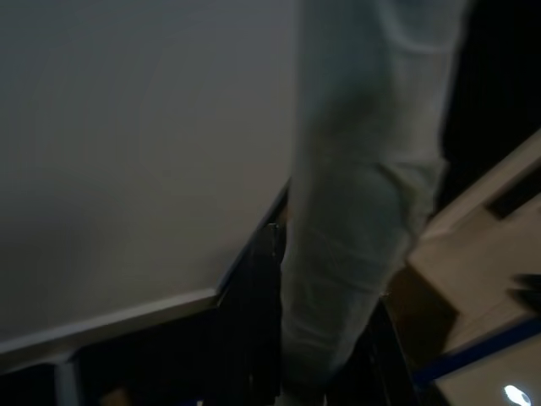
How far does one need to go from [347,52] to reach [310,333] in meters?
0.046

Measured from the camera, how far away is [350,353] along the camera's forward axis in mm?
65

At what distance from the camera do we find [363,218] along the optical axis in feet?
0.198

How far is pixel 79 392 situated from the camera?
23.64 inches

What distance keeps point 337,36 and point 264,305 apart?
0.162 ft

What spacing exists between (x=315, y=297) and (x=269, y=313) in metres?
0.011

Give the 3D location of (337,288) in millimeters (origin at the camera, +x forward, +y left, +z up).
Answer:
(60, -12, -14)

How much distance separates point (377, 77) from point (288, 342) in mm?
48

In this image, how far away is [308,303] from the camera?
62 millimetres

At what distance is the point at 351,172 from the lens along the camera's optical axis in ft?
0.219

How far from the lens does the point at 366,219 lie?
0.060 m

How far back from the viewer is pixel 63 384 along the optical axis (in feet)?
1.955

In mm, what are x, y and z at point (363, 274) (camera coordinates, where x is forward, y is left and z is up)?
(59, -16, -12)

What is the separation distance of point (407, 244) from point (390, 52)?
3.3 cm

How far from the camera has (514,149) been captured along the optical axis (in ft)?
2.960

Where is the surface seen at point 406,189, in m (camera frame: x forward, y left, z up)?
(0.057, -0.022, 0.003)

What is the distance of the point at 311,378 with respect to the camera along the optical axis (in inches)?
2.59
